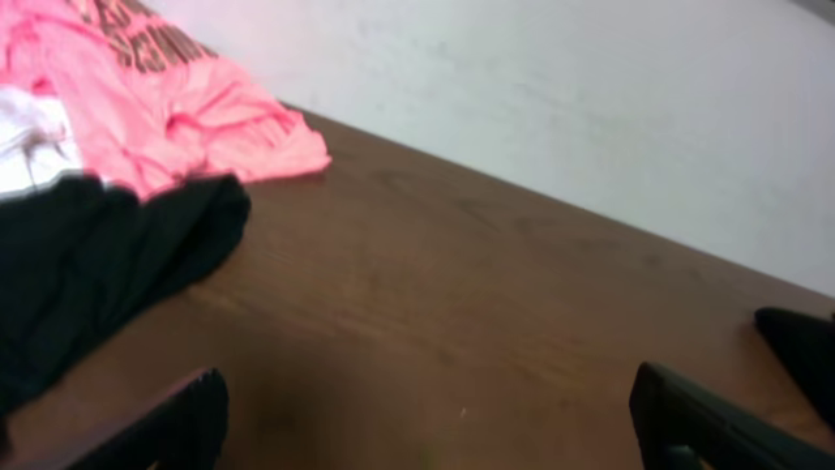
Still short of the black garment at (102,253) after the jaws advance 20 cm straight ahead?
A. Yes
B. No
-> B. No
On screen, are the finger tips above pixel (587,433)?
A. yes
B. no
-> A. yes
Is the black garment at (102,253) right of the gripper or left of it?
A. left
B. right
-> A. left
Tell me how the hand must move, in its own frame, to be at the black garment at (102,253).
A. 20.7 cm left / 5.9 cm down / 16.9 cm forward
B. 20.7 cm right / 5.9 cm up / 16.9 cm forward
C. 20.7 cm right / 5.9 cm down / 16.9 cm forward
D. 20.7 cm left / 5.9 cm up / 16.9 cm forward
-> A. 20.7 cm left / 5.9 cm down / 16.9 cm forward
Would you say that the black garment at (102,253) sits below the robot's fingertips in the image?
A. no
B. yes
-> A. no
